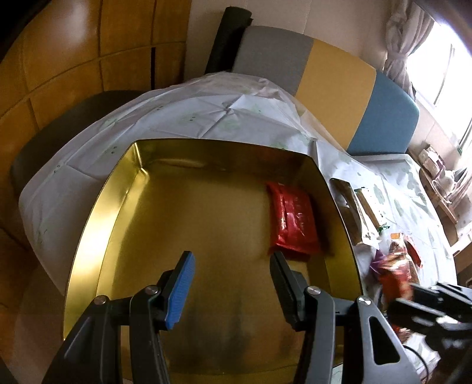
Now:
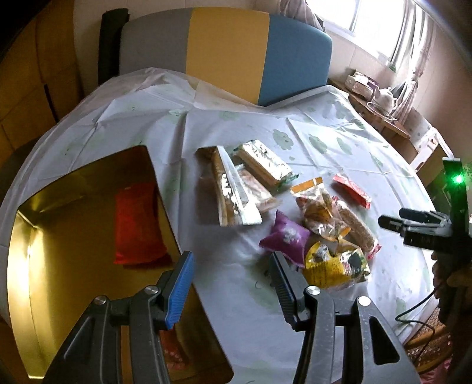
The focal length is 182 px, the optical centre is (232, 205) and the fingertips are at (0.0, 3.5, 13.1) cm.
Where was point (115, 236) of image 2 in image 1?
[275, 221]
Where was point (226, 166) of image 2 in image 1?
[357, 202]
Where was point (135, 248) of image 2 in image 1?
[296, 239]
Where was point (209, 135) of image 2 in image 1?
[335, 169]
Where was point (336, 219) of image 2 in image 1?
[406, 266]
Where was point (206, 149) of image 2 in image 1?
[340, 181]
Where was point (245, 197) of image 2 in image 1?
[372, 230]
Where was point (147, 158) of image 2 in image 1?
[310, 169]
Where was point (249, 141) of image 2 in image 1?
[363, 187]
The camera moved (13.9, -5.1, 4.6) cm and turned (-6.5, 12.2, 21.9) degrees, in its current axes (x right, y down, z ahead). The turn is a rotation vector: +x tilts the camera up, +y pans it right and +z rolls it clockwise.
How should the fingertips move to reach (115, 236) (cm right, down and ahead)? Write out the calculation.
Same point in image 1: (275, 221)
Lens distortion: too large to triangulate
Depth ≈ 17.0 cm
Right of the camera ≈ -13.0 cm
Down from the camera ≈ 3.4 cm
Offset = (right, down, depth) - fingertips = (-13.0, 3.4, 17.0) - (0.0, 3.5, 13.1) = (-13.0, -0.1, 3.9) cm
Between the fingers? no
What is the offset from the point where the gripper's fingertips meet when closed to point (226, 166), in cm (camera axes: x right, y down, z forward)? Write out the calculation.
Same point in image 1: (357, 202)
Lens distortion: too large to triangulate
Depth ≈ 23.6 cm
Right of the camera ≈ -0.7 cm
Down from the camera ≈ -5.2 cm
Offset = (right, down, depth) - fingertips = (-0.7, -5.2, 23.6) - (0.0, 3.5, 13.1) = (-0.7, -8.7, 10.5) cm
Between the fingers? no
